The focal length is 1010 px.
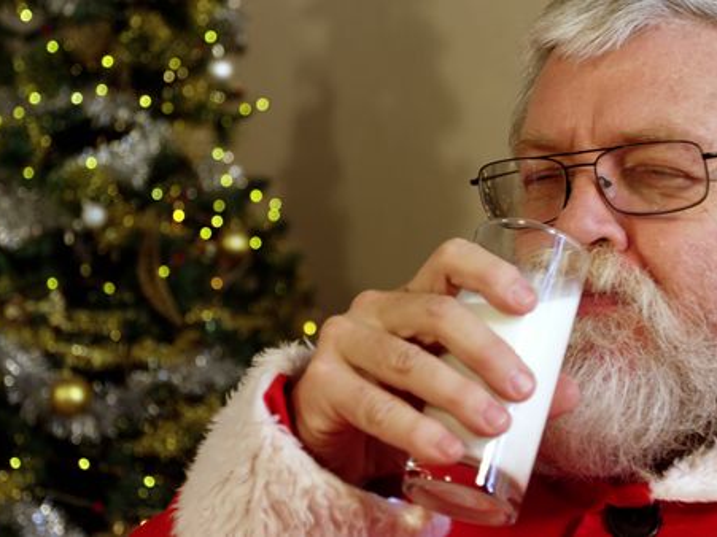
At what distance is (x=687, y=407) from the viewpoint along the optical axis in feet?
3.72

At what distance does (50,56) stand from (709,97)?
5.63 feet

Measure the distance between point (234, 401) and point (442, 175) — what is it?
1837 millimetres

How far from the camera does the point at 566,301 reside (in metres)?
0.85

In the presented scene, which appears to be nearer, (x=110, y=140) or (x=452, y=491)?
(x=452, y=491)

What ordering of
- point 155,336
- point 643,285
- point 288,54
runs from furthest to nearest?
point 288,54 > point 155,336 > point 643,285

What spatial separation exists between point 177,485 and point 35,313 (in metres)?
0.51

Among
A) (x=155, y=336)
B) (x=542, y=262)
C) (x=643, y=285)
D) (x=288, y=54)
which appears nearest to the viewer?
(x=542, y=262)

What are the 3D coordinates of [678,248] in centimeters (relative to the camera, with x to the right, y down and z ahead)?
(37, -2, 114)

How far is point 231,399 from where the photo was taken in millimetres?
1129

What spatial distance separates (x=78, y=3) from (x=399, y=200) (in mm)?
1083

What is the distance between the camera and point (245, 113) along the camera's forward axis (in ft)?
8.56

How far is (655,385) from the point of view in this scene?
43.4 inches

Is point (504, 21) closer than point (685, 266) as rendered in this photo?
No

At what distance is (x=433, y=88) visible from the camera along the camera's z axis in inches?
114

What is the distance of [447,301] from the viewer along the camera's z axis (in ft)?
2.88

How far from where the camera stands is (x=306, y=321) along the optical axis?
110 inches

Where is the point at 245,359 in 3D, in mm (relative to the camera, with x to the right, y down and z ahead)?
(-276, 224, 2485)

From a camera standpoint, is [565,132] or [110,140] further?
[110,140]

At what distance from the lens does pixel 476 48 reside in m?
2.75

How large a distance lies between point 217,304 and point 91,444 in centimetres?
44

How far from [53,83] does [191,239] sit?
1.60 feet

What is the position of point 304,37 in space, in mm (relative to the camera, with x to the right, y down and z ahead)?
(-180, -772, 3380)
